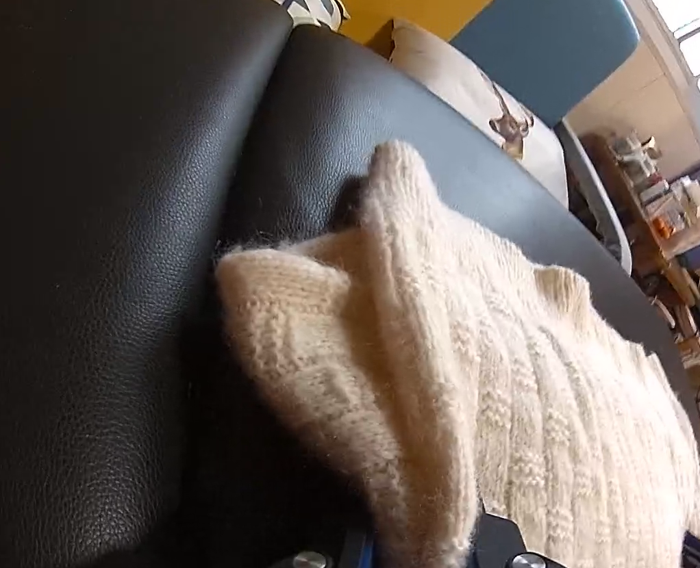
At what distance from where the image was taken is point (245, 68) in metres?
0.223

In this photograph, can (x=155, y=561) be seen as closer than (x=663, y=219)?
Yes

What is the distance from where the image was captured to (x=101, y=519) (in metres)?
0.082

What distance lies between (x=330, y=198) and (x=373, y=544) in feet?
0.528

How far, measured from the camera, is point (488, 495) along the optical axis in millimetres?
113

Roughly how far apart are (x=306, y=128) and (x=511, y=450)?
0.639 feet

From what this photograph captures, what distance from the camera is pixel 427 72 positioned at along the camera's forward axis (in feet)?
2.211

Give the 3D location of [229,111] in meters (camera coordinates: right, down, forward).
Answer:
(-0.063, -0.089, 0.197)

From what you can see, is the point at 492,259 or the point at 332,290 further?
the point at 492,259

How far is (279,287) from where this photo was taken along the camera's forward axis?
121 millimetres

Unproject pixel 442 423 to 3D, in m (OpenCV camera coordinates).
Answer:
(0.022, 0.033, 0.094)

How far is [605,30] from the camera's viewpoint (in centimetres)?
73.9

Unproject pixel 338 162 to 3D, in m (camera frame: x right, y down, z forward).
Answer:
(-0.008, -0.067, 0.226)

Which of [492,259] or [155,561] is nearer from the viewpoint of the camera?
[155,561]

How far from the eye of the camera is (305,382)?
0.342ft

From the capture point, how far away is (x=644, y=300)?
599mm

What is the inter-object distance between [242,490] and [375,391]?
2.03 inches

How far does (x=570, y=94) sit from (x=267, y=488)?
1.089 m

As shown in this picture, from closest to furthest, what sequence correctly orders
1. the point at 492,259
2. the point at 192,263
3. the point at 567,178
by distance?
the point at 192,263
the point at 492,259
the point at 567,178

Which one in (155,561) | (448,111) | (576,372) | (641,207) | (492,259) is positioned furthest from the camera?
(641,207)

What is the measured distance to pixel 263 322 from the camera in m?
0.113

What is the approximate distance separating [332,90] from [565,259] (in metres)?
0.278

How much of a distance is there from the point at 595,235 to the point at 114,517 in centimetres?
92.5
